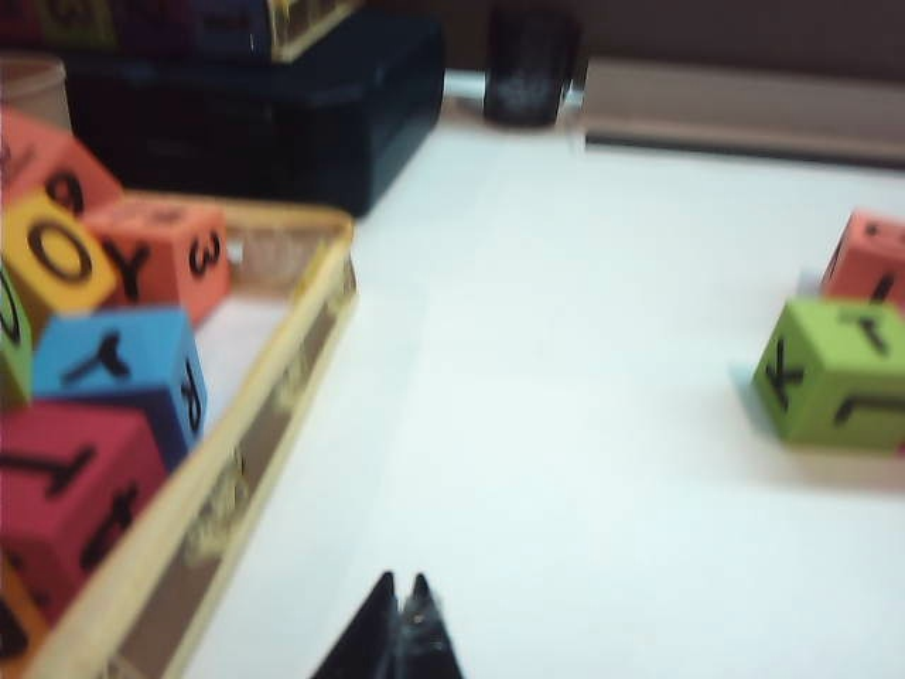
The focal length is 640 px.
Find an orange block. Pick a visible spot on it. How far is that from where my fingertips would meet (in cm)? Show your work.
Where the fingertips would meet: pixel (401, 598), depth ≈ 9.5 cm
Orange block: pixel (164, 246), depth ≈ 30.2 cm
Forward = object depth - fingertip depth = 30.2 - 9.5 = 20.7 cm
Right of the fingertips ≈ -13.1 cm
Down from the fingertips ≈ -8.2 cm
Total distance = √(forward² + right² + down²) = √(20.7² + (-13.1)² + (-8.2)²) = 25.8 cm
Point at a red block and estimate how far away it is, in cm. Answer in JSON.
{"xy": [79, 466], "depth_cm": 19.5}
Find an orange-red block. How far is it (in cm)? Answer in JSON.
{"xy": [23, 628], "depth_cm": 19.1}
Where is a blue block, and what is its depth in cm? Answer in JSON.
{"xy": [130, 360], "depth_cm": 23.7}
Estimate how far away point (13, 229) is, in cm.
25.5
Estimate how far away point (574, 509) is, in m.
0.257
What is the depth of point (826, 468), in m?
0.284
